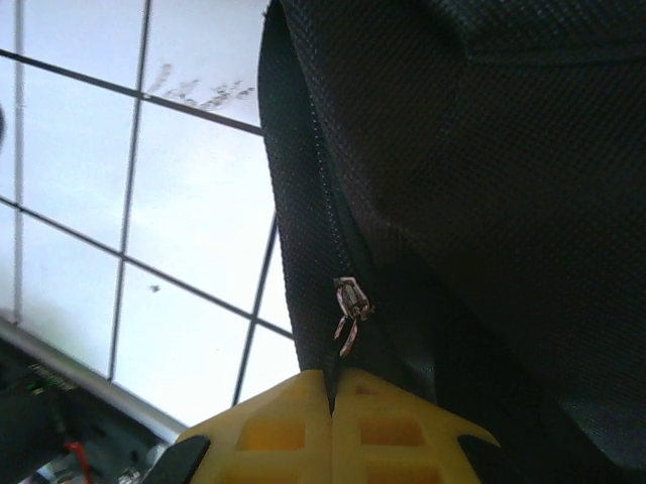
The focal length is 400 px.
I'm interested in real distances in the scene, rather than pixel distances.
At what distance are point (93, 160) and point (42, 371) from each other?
0.587 feet

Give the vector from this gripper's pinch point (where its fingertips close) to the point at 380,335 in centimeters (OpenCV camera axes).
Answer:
(1.2, -1.3, 0.2)

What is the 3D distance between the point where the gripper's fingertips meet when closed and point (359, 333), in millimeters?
15

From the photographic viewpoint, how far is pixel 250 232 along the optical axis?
0.214 m

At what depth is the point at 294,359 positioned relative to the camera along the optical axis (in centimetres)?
22.1

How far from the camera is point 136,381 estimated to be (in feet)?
0.902

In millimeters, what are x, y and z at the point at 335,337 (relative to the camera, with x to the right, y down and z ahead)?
(3, 22, 95)

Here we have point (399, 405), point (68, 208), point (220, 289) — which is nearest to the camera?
point (399, 405)

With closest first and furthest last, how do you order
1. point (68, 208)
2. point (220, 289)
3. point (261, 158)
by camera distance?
point (261, 158)
point (220, 289)
point (68, 208)

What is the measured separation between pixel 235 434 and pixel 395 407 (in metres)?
0.028

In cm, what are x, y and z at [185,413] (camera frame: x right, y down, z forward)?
(-9.1, 11.2, 26.3)

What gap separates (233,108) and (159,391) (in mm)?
192

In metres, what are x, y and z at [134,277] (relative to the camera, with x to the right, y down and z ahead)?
(-0.120, 0.020, 0.254)

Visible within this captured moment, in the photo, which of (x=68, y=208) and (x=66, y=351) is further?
(x=66, y=351)

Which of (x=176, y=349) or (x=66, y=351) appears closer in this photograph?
(x=176, y=349)

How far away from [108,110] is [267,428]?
229 millimetres

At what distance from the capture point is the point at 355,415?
69 mm

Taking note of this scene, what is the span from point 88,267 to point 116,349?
2.36 inches

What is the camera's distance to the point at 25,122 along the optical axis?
10.26 inches

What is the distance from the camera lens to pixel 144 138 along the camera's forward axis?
0.745 ft

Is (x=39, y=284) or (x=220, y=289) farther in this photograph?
(x=39, y=284)

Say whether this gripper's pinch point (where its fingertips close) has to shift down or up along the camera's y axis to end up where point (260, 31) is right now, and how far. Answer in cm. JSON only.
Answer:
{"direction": "up", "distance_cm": 13.6}

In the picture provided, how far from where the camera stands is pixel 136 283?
10.01 inches

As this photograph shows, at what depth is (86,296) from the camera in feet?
0.903

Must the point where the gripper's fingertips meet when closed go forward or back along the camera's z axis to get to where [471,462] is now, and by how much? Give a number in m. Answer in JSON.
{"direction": "back", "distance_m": 0.037}

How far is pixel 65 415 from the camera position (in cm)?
29.5
